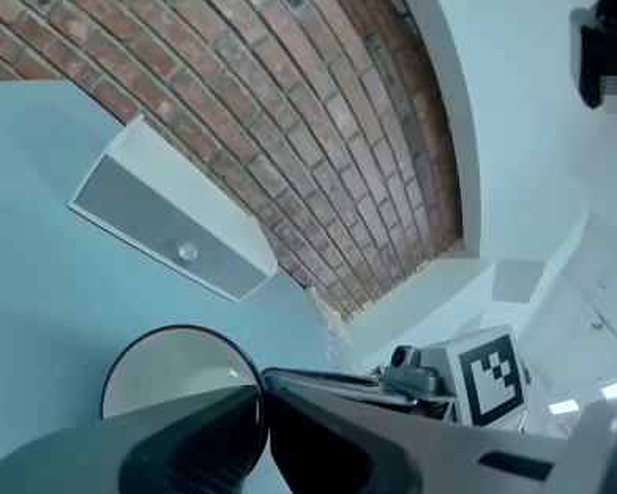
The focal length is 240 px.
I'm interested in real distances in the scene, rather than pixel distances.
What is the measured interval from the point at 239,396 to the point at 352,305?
3.196 feet

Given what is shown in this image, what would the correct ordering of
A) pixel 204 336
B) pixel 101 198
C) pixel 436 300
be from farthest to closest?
pixel 436 300
pixel 101 198
pixel 204 336

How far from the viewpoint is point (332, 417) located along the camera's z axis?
6.9cm

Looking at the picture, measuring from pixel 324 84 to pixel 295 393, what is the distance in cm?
59.8

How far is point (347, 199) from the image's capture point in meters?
0.70

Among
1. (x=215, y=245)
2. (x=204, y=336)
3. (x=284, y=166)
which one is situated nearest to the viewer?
(x=204, y=336)

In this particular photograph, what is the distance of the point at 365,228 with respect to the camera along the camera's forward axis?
0.79 meters

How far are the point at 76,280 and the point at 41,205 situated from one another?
78mm

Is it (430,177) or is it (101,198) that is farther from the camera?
(430,177)

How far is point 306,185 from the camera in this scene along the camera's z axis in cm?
62.5

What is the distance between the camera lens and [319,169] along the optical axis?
61.6 centimetres

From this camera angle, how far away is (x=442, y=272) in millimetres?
1014

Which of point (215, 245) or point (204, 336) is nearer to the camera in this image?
point (204, 336)

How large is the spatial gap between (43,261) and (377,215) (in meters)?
0.80

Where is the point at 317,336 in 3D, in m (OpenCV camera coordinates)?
(0.029, 0.227, 0.582)

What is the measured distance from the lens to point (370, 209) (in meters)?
0.76

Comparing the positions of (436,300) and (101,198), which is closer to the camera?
(101,198)

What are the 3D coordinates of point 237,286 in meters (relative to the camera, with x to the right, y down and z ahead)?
(-0.092, 0.052, 0.299)

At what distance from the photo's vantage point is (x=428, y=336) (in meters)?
1.05

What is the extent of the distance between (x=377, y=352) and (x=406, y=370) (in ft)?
2.82

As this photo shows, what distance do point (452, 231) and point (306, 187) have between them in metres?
0.73

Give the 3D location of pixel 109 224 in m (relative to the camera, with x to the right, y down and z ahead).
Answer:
(-0.184, -0.026, 0.175)

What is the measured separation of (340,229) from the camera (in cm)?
75.3
